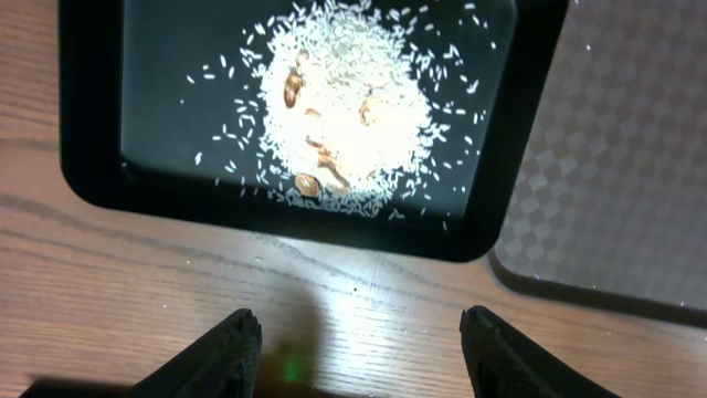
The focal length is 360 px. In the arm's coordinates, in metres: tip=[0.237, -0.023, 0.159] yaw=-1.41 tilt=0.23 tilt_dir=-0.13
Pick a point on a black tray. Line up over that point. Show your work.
Black tray: at (136, 133)
Spot straight below the gripper: (339, 192)
Gap right in the picture ≈ -0.137 m
Gap up in the picture ≈ 0.041 m
Picture right, in the arm's axes = (cos(yaw), sin(yaw)) = (cos(-1.41), sin(-1.41)) = (0.160, -0.987)
Picture up, in the arm's axes = (-sin(yaw), cos(yaw)) = (0.987, 0.160)
Move = gap right · picture right + gap up · picture up = -0.137 · (0.160, -0.987) + 0.041 · (0.987, 0.160) = (0.019, 0.142) m
Target = tip + move = (0.237, -0.023) + (0.019, 0.142) = (0.256, 0.119) m
Length of the move = √(0.019² + 0.142²) = 0.143 m
Already lined up (within 0.02 m)? 0.143 ≥ 0.02, so no
